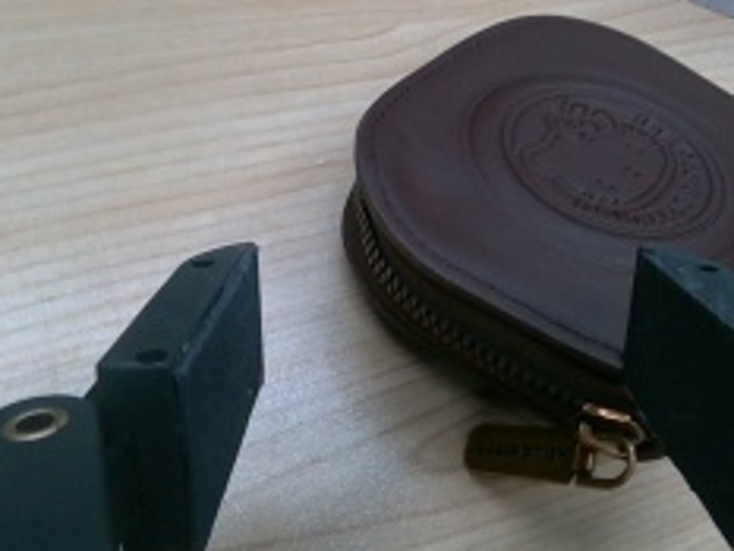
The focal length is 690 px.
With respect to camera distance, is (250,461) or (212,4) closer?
(250,461)

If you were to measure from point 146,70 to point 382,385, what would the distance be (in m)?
0.111

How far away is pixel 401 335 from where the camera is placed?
15.1cm

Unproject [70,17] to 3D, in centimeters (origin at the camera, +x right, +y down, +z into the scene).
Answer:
(-8.6, -7.5, 19.7)

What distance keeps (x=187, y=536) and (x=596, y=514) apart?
0.294 feet

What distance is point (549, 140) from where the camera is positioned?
14.8 cm

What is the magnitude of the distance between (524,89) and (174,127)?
0.089m

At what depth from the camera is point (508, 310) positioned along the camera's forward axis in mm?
121

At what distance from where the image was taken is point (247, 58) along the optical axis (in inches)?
7.72

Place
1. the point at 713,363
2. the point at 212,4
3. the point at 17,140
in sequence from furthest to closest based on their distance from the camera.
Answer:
the point at 212,4
the point at 17,140
the point at 713,363

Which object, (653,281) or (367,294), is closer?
(653,281)

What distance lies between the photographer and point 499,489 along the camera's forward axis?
13.5 cm

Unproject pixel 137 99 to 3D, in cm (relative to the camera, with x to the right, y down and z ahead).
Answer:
(-6.1, -4.7, 18.1)

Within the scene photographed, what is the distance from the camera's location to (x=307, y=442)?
13.5 centimetres

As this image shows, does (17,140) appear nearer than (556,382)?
No

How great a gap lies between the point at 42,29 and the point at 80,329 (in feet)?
0.328

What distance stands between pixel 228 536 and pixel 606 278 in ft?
0.276

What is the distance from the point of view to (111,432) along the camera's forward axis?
0.234 feet

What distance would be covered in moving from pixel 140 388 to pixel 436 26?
0.178m

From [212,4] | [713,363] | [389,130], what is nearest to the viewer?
[713,363]

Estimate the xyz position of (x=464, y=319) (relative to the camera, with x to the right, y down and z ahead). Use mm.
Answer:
(18, 8, 126)

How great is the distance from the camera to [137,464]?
2.84 inches

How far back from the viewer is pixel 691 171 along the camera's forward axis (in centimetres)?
14.9
